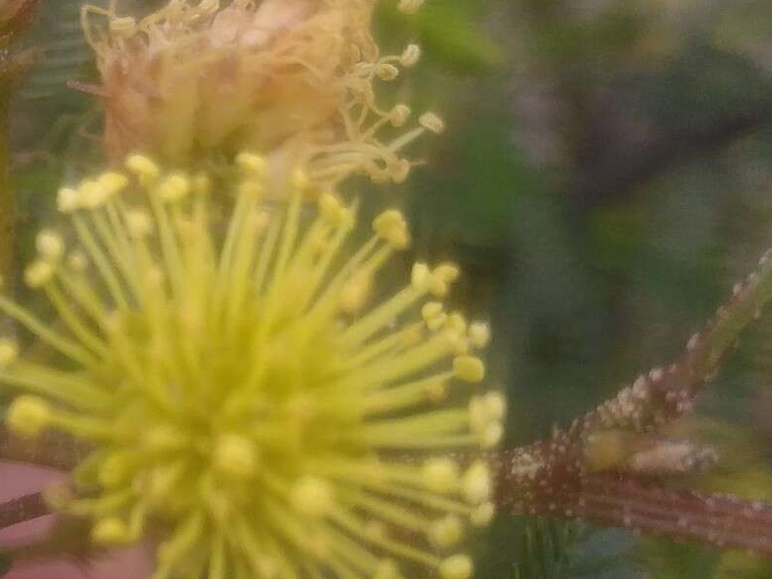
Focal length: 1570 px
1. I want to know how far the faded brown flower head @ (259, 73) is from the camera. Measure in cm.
7.1 centimetres
